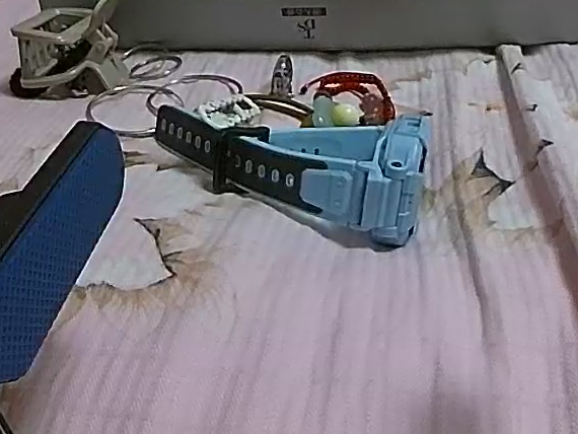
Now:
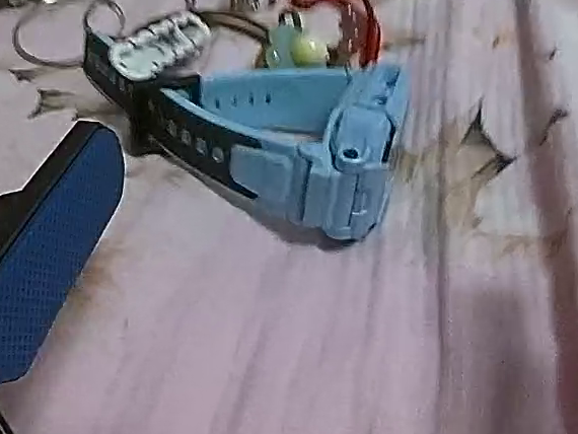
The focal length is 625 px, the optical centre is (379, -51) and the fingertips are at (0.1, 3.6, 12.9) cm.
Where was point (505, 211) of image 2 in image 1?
[511, 215]
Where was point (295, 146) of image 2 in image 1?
[353, 163]
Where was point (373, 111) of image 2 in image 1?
[409, 136]
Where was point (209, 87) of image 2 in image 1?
[273, 138]
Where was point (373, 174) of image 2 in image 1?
[414, 180]
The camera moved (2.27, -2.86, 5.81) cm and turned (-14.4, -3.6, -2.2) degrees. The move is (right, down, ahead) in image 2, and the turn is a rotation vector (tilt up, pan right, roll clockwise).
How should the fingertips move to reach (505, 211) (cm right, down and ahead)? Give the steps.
Match in image 1: (511, 215)
Lens distortion: noticeable, but triangulation still works here
Corrected for the turn = (511, 215) rotated by (14.4, 3.6, 2.2) degrees = (535, 52)
Shift in y = 52 - 211 = -159 px
Pixels from centre = 52 - (-51) = 103 px
Depth = (focal length · move down - pixels from centre · move ahead) / shift = (625 · (-2.86) - 103 · 5.81) / (-159) = (-1787.5 - 598.43) / (-159) = -2385.93 / (-159) = 15.0 cm
Right of the camera ≈ 3.3 cm
Down from the camera ≈ 6.8 cm
Offset = (right, down, depth) - fingertips = (3.3, 6.8, 15.0) - (0.1, 3.6, 12.9) = (3.2, 3.2, 2.1) cm
If I closed now, would that point be between the fingertips? no
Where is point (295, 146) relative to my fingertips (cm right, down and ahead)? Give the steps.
Match in image 1: (353, 163)
Lens distortion: small
Corrected for the turn = (353, 163) rotated by (14.4, 3.6, 2.2) degrees = (388, -2)
Shift in y = -2 - 146 = -148 px
Pixels from centre = -2 - (-51) = 49 px
Depth = (focal length · move down - pixels from centre · move ahead) / shift = (625 · (-2.86) - 49 · 5.81) / (-148) = (-1787.5 - 284.69) / (-148) = -2072.19 / (-148) = 14.0 cm
Right of the camera ≈ -2.0 cm
Down from the camera ≈ 4.6 cm
Offset = (right, down, depth) - fingertips = (-2.0, 4.6, 14.0) - (0.1, 3.6, 12.9) = (-2.1, 1.0, 1.1) cm
If I closed now, would that point be between the fingertips? maybe
